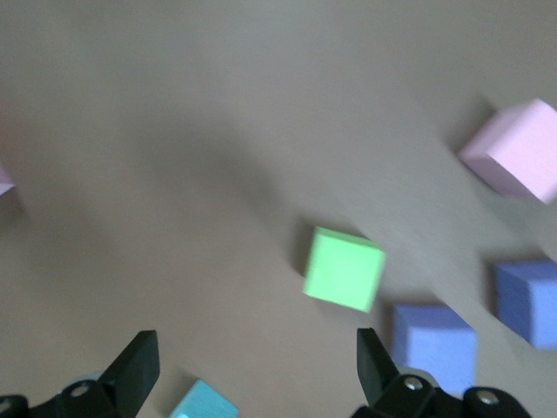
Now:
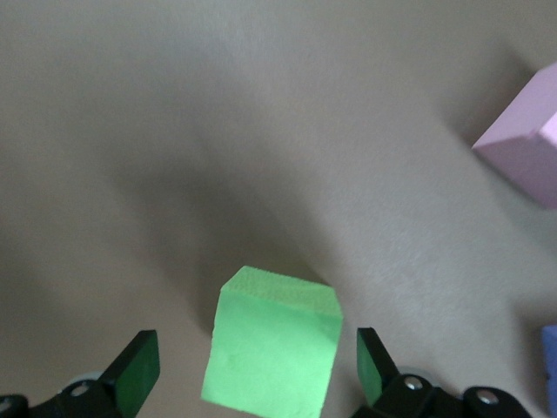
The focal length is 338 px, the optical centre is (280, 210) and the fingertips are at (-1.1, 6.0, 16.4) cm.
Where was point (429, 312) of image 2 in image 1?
[429, 254]
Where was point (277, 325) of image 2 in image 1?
[346, 255]
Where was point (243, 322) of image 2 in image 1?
[328, 253]
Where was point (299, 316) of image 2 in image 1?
[357, 251]
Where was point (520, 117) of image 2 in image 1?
[481, 140]
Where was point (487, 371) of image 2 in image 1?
[462, 290]
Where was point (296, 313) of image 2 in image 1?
[356, 249]
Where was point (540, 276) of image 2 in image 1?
[495, 235]
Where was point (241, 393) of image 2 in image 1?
[327, 291]
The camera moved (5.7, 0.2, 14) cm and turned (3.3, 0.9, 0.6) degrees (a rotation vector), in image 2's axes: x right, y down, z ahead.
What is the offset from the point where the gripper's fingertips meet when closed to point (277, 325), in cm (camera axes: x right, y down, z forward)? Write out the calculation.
Match in image 1: (346, 255)
Lens distortion: small
Without the rotation = (346, 255) rotated by (-3.3, -0.9, -0.6) degrees = (342, 274)
Parallax in x = 342 - 277 = 65 px
Pixels from centre = 342 - 280 = 62 px
Depth = (focal length × move right - pixels from centre × move ahead) / parallax = (338 × 5.7 - 62 × 14) / 65 = (1926.6 - 868) / 65 = 1058.6 / 65 = 16.3 cm
Right of the camera = (x - centre x) × depth / focal length = (277 - 280) × 16.3 / 338 = -0.1 cm
Down from the camera = (y - centre y) × depth / focal length = (325 - 210) × 16.3 / 338 = 5.5 cm
From the fingertips = (right, down, depth) - fingertips = (-0.1, 5.5, 16.3) - (-1.1, 6.0, 16.4) = (1.0, -0.5, -0.1) cm
Between the fingers? yes
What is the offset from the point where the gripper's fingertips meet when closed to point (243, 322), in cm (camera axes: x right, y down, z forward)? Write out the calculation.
Match in image 1: (328, 253)
Lens distortion: small
Without the rotation = (328, 253) rotated by (-3.3, -0.9, -0.6) degrees = (324, 272)
Parallax in x = 324 - 243 = 81 px
Pixels from centre = 324 - 280 = 44 px
Depth = (focal length × move right - pixels from centre × move ahead) / parallax = (338 × 5.7 - 44 × 14) / 81 = (1926.6 - 616) / 81 = 1310.6 / 81 = 16.2 cm
Right of the camera = (x - centre x) × depth / focal length = (243 - 280) × 16.2 / 338 = -1.8 cm
Down from the camera = (y - centre y) × depth / focal length = (322 - 210) × 16.2 / 338 = 5.4 cm
From the fingertips = (right, down, depth) - fingertips = (-1.8, 5.4, 16.2) - (-1.1, 6.0, 16.4) = (-0.7, -0.6, -0.2) cm
Between the fingers? yes
